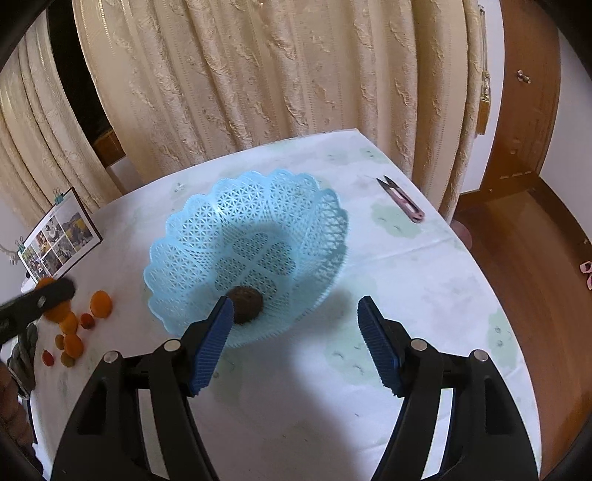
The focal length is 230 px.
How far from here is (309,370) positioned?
0.562ft

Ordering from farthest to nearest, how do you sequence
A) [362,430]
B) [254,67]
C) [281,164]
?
[254,67], [281,164], [362,430]

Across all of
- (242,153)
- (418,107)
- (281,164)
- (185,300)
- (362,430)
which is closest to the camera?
(362,430)

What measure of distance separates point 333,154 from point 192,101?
466mm

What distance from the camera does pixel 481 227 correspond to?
1054 mm

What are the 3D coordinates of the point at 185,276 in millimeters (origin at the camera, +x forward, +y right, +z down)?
(239, -124, 38)

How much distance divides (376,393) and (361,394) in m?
0.012

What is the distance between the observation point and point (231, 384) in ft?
0.565

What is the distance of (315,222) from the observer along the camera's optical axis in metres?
0.244

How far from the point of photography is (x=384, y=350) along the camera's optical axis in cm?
7.6

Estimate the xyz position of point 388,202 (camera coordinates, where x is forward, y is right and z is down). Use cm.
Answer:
(28.3, 12.7, -5.4)

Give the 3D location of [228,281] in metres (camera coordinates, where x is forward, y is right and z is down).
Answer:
(0.244, -0.072, 0.043)

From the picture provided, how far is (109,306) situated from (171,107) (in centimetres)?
47.1

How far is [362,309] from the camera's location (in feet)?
0.346

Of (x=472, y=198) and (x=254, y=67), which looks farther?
(x=472, y=198)

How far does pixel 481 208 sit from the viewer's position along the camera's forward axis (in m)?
1.139

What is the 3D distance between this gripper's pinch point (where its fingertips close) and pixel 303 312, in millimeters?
32

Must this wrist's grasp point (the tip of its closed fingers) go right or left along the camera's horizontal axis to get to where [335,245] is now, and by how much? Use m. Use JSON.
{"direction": "right", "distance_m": 0.037}

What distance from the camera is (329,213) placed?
227mm

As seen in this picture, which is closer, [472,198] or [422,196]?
[422,196]

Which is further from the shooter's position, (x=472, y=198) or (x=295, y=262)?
(x=472, y=198)

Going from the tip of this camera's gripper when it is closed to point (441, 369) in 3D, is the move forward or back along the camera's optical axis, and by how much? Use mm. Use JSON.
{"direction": "back", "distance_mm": 73}

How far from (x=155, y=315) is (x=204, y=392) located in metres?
0.086

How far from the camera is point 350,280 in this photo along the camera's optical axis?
0.726 feet

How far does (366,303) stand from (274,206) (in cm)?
20.5

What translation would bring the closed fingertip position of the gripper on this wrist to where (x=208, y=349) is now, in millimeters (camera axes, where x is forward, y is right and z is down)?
(-50, -35, 6)

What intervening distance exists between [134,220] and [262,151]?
0.975ft
